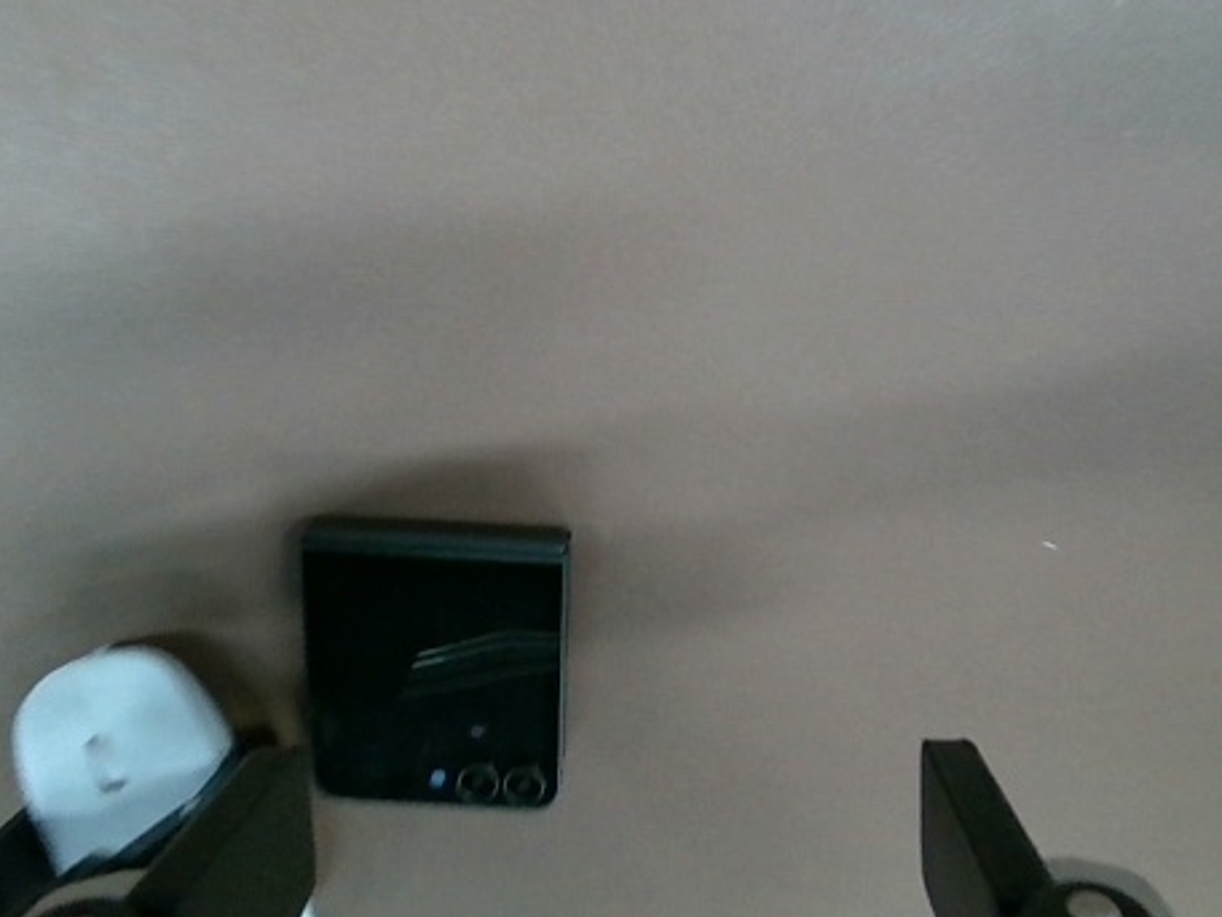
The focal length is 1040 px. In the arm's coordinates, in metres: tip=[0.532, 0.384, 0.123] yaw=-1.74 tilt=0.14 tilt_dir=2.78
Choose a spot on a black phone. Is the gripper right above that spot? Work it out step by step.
Black phone: pixel (430, 620)
Spot straight below the gripper: (652, 490)
Offset right in the image ≈ -0.060 m
Offset up in the image ≈ -0.031 m
Image right, in the arm's axes = (cos(yaw), sin(yaw)) = (cos(-1.74), sin(-1.74)) = (-0.168, -0.986)
Image up, in the arm's axes = (-sin(yaw), cos(yaw)) = (0.986, -0.168)
Move = offset right * image right + offset up * image up = -0.060 * (-0.168, -0.986) + (-0.031) * (0.986, -0.168) = (-0.020, 0.064) m
New position = tip + move = (0.532, 0.384) + (-0.020, 0.064) = (0.512, 0.448) m
Distance to move = sqrt((-0.020)^2 + 0.064^2) = 0.067 m
Lined up (within 0.02 m)? 0.067 >= 0.02, so no
